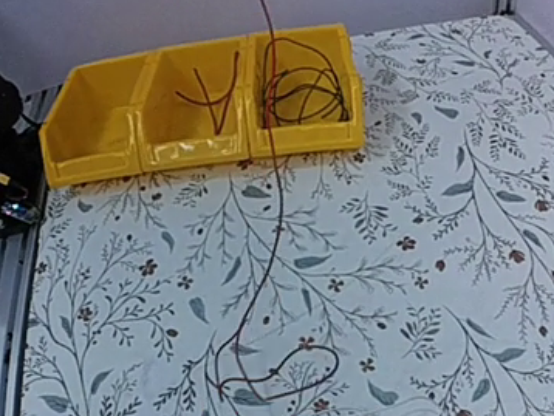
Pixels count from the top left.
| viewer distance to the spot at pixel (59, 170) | 568 millimeters |
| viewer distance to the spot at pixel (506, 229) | 473 millimeters |
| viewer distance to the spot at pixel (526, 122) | 573 millimeters |
